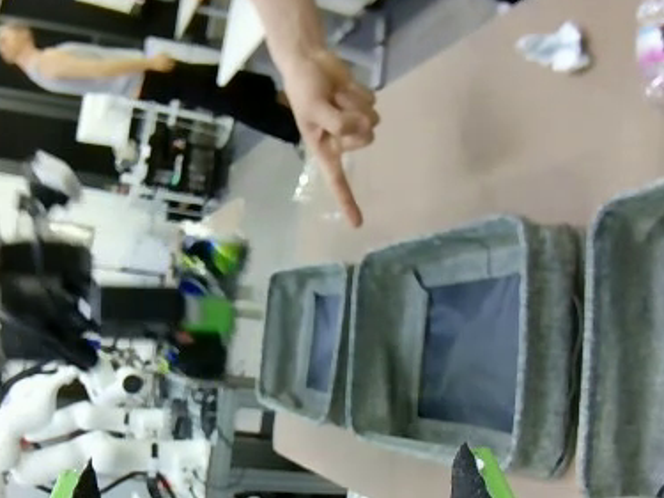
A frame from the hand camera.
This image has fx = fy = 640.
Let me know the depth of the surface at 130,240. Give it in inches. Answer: about 207.8in
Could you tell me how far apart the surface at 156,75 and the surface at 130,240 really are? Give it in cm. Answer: about 260.8cm
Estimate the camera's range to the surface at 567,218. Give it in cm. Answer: about 59.0cm
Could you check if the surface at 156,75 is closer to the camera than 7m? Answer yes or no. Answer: yes
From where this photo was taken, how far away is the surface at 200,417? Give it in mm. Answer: about 2064mm
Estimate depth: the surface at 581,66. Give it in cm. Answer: about 57.7cm
